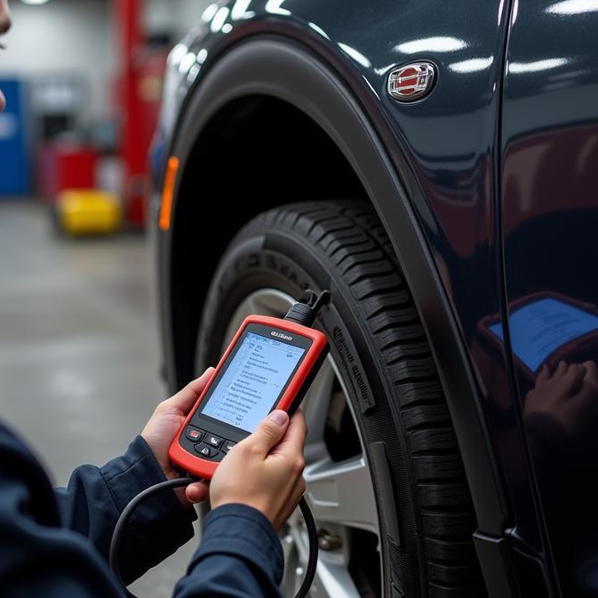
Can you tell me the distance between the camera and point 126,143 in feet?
35.3

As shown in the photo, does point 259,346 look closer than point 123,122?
Yes

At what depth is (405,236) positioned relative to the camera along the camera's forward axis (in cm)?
124

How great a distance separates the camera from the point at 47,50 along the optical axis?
20.0m

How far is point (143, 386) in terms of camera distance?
407 cm

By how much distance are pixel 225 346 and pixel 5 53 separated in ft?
63.4

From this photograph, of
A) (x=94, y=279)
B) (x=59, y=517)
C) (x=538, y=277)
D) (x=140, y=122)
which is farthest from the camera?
(x=140, y=122)

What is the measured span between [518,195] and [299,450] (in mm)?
352

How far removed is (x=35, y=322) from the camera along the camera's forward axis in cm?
549

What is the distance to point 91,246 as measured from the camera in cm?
937

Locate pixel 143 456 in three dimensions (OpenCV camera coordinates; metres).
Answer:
(-0.18, 0.18, 1.21)

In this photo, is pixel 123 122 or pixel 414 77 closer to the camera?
pixel 414 77

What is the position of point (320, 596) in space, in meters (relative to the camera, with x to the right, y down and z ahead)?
(0.03, 0.43, 1.51)

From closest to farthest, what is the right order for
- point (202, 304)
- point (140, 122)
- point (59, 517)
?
point (59, 517) → point (202, 304) → point (140, 122)

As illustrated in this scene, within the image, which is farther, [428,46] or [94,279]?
[94,279]

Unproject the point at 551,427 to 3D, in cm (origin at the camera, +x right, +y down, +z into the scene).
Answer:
(26, 13, 108)

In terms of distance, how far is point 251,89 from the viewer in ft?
5.32

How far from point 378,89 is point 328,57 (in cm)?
13

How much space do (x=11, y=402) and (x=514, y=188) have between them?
3.02 metres

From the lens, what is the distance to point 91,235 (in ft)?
33.3

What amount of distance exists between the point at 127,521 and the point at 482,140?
0.58 meters

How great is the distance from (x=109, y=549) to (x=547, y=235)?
0.59m

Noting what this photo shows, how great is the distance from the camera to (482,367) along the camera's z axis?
3.74 feet
